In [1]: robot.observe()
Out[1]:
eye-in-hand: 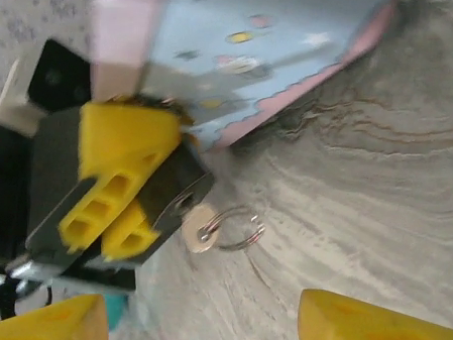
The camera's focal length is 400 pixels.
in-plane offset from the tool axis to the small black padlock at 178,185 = left 9 mm, up 3 mm
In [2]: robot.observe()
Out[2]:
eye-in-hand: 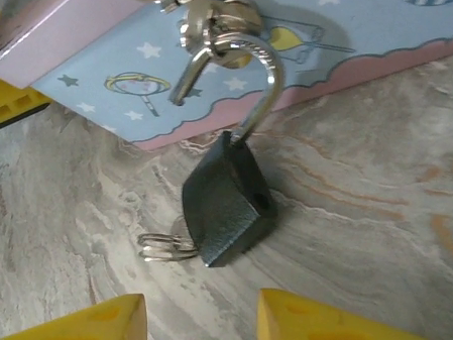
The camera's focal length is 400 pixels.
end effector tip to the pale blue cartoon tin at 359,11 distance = 81 mm
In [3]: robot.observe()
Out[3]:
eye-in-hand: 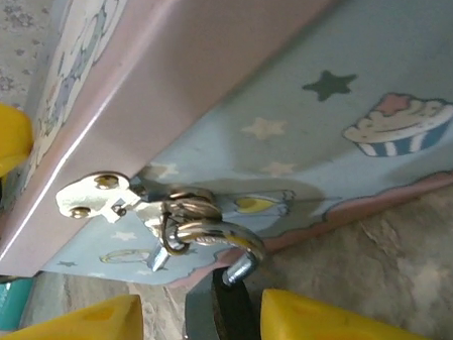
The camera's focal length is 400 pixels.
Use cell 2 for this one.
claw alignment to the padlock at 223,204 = right 6 mm, up 13 mm
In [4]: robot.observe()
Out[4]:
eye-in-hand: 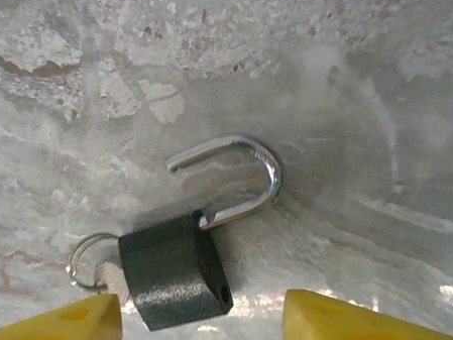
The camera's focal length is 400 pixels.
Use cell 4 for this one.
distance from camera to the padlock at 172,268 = 115 mm
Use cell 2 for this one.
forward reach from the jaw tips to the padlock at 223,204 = 28 mm
